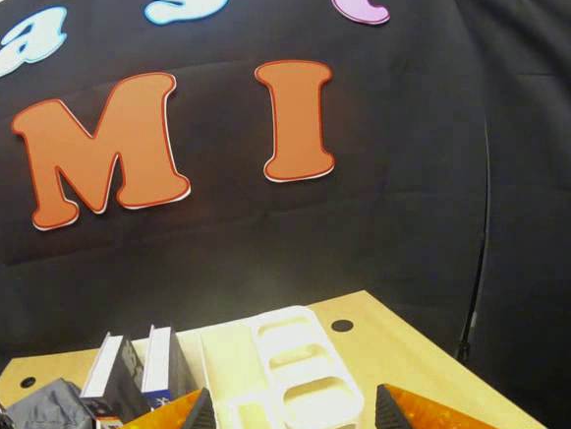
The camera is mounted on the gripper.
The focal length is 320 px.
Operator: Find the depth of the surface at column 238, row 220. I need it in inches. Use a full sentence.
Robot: From where the picture was taken, the surface at column 238, row 220 is about 27.1 in away.
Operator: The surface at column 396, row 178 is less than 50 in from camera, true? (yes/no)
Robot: yes
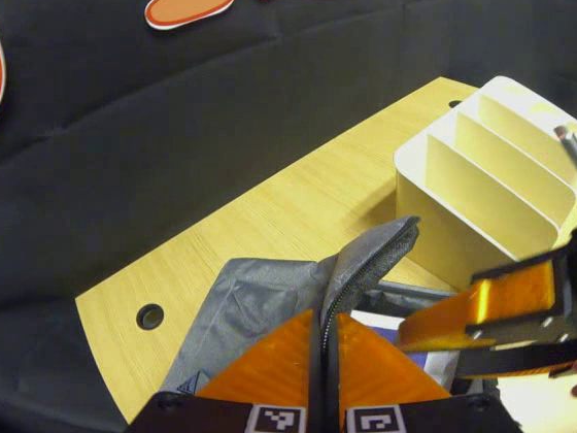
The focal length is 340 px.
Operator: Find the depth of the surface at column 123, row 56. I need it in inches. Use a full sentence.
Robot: From where the picture was taken, the surface at column 123, row 56 is about 12.8 in away.
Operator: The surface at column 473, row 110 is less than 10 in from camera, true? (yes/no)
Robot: no
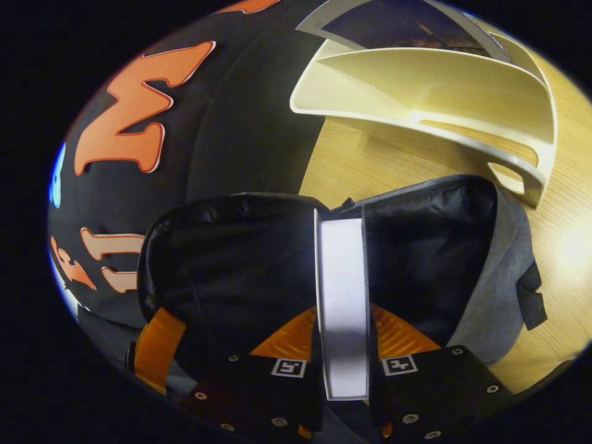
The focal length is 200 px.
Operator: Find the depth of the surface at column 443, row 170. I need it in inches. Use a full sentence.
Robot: From where the picture was taken, the surface at column 443, row 170 is about 8.0 in away.
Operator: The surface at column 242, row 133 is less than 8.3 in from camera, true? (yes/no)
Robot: no
